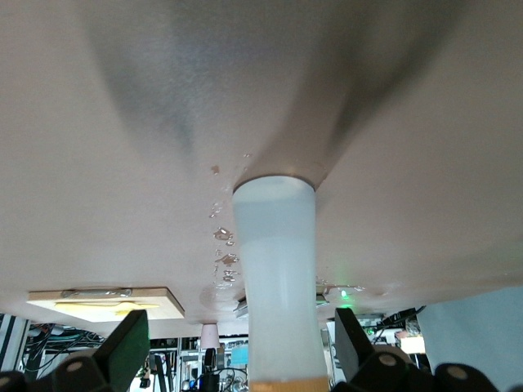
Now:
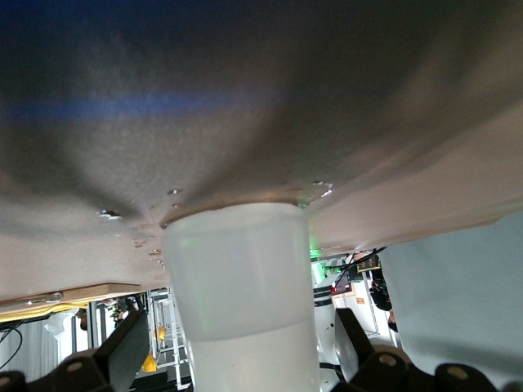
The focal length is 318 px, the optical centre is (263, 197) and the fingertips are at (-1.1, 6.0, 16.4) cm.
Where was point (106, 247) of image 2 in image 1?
[184, 215]
